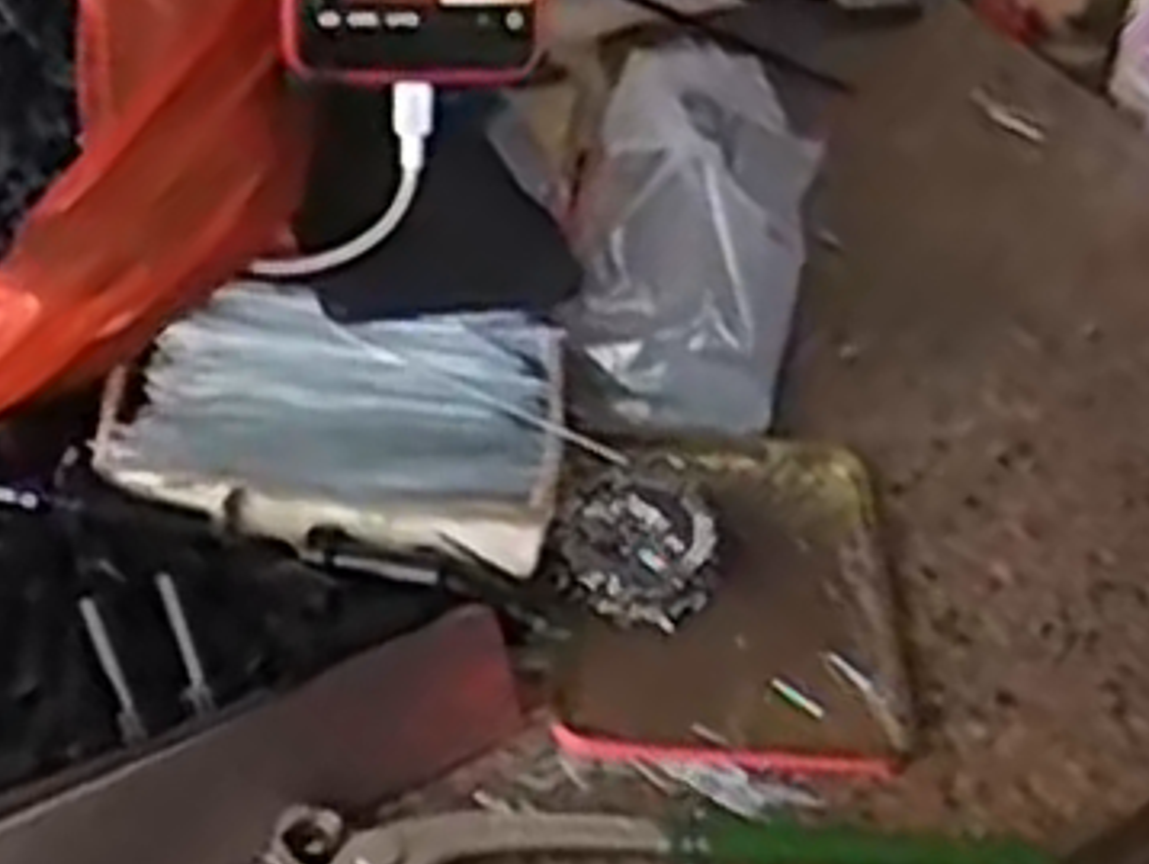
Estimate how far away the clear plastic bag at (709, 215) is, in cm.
60.1
